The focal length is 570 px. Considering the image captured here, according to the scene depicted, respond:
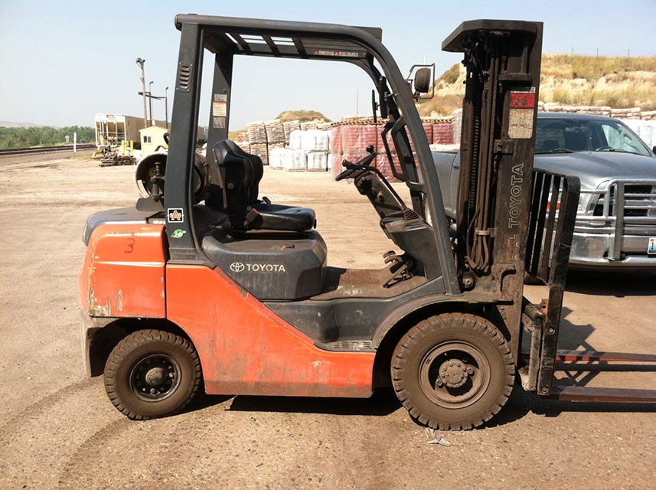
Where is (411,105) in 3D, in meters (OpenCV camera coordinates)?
(0.55, -0.92, 3.77)

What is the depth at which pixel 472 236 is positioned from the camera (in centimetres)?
402

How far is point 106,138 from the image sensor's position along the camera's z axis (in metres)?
43.4

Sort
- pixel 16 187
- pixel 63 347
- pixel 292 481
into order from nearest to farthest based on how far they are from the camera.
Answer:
pixel 292 481 < pixel 63 347 < pixel 16 187

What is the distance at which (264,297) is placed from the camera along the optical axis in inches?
154

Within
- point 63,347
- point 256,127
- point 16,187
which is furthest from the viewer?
point 256,127

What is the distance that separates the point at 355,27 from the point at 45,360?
13.0ft

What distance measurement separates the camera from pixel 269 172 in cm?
2920

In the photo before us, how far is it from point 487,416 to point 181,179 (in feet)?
8.52

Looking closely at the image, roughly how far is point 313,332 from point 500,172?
1673mm

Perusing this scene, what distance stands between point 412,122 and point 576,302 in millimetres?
4507

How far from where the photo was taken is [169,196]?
12.2 feet

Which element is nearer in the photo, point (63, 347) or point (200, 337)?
point (200, 337)

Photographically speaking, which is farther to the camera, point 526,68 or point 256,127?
point 256,127

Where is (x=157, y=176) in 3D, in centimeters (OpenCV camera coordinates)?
(-120, -48, 405)

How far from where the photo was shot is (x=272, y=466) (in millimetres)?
3533

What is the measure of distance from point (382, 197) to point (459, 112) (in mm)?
18016

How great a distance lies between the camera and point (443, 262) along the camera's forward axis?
12.7ft

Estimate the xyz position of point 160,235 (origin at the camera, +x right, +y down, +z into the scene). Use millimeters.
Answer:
(-1105, -63, 3789)

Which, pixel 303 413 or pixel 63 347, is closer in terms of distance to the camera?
pixel 303 413

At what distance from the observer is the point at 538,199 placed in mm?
4266

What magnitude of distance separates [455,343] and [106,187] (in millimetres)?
19184

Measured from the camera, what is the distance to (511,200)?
3.89 meters
